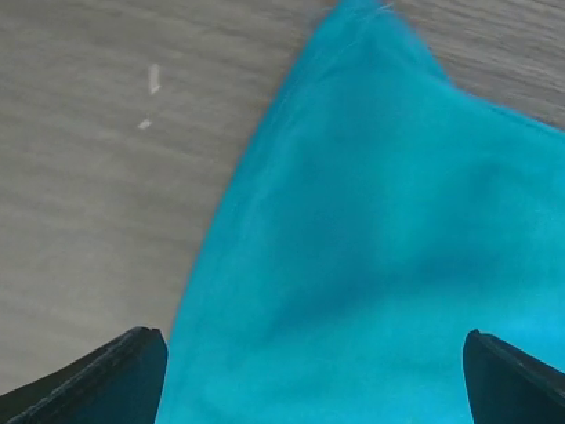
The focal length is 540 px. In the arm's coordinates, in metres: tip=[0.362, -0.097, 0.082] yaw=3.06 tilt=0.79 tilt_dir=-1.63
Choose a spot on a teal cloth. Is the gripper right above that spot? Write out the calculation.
Teal cloth: at (399, 214)
Spot straight below the gripper: (319, 308)
Gap right in the picture ≈ 0.031 m
Gap up in the picture ≈ 0.037 m
Picture right, in the arm's axes = (cos(yaw), sin(yaw)) = (cos(3.06), sin(3.06)) = (-0.997, 0.082)
Picture up, in the arm's axes = (-sin(yaw), cos(yaw)) = (-0.082, -0.997)
Move = gap right * picture right + gap up * picture up = 0.031 * (-0.997, 0.082) + 0.037 * (-0.082, -0.997) = (-0.034, -0.034) m
New position = tip + move = (0.362, -0.097) + (-0.034, -0.034) = (0.328, -0.131) m
Distance to move = sqrt((-0.034)^2 + (-0.034)^2) = 0.048 m
Lined up (within 0.02 m)? 0.048 >= 0.02, so no
